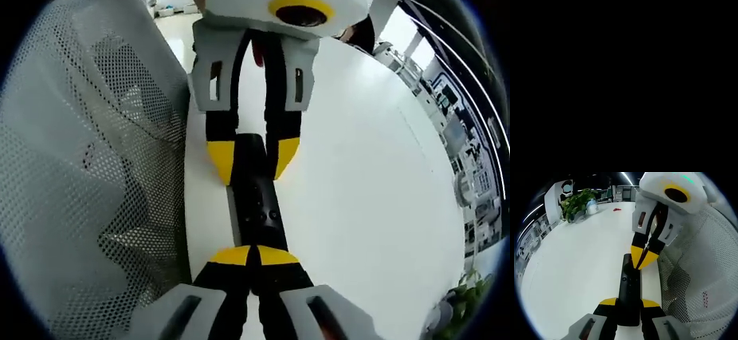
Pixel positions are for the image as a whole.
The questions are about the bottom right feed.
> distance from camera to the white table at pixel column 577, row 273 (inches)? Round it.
6
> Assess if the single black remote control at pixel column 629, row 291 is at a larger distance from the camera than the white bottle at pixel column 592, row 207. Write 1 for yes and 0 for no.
0
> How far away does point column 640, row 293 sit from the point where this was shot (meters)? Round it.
0.13
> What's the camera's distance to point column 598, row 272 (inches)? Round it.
6
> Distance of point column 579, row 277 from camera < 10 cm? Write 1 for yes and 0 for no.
0
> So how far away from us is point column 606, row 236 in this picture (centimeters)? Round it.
25
